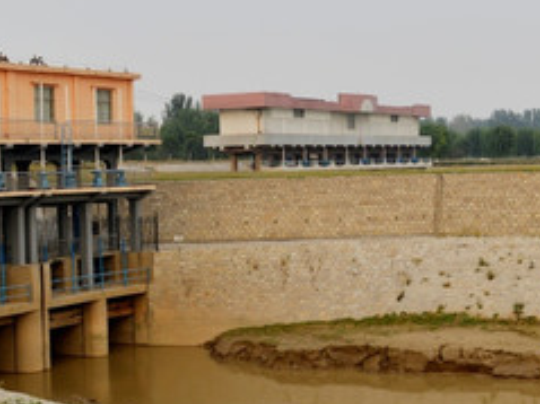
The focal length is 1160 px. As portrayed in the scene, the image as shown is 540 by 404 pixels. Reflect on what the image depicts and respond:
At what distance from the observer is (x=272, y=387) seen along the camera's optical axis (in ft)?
100

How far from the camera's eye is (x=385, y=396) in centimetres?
2865

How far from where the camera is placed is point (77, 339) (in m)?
35.5

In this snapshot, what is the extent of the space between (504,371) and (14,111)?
602 inches

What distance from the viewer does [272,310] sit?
3571cm

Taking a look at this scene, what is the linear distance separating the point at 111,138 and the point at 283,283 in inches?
267

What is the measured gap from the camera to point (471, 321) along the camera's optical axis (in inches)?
1324

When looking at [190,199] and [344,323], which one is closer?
[344,323]

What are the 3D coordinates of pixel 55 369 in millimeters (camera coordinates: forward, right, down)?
(33820, -5930, 4714)

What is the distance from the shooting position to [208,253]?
36.7 metres

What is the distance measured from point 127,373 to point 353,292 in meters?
7.16

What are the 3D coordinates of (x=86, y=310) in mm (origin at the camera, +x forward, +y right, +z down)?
(35110, -5246, 3188)

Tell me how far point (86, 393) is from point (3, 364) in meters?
3.99

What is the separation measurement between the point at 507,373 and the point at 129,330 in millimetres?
12888

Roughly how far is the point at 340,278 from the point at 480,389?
801 cm

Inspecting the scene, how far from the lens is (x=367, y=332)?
110 ft

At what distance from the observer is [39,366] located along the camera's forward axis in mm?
32679

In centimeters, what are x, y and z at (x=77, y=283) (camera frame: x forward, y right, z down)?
(3553, -555, 242)

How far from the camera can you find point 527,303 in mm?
33962
